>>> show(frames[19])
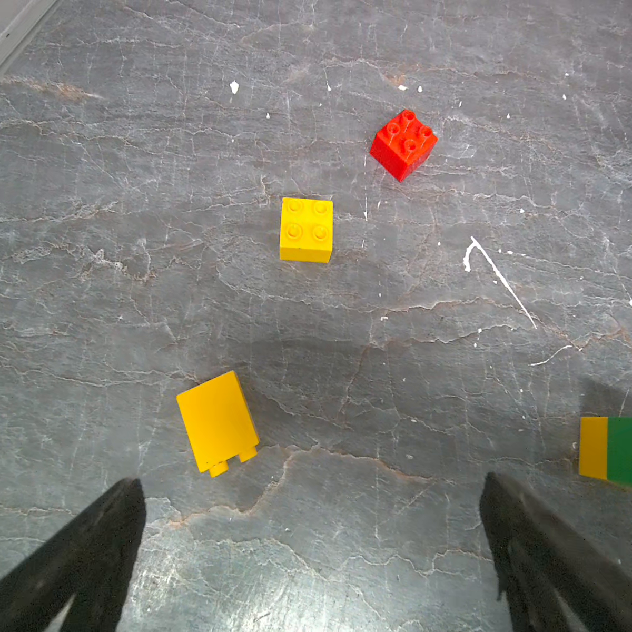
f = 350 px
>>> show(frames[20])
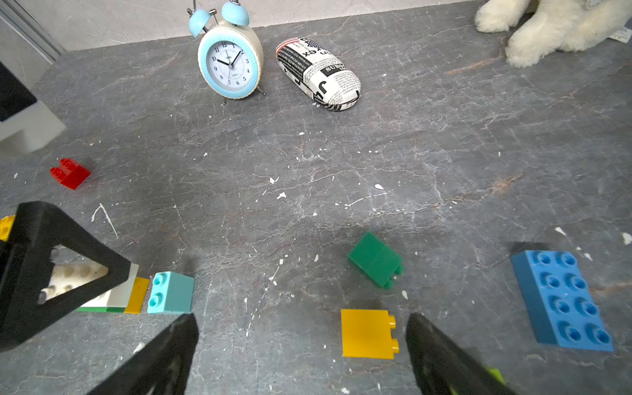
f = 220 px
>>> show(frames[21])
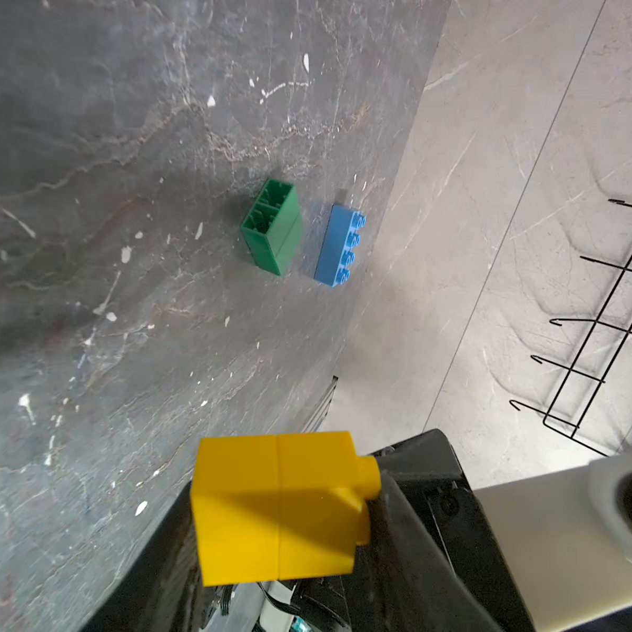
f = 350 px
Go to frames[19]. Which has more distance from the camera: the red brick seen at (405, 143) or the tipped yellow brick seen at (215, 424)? The red brick
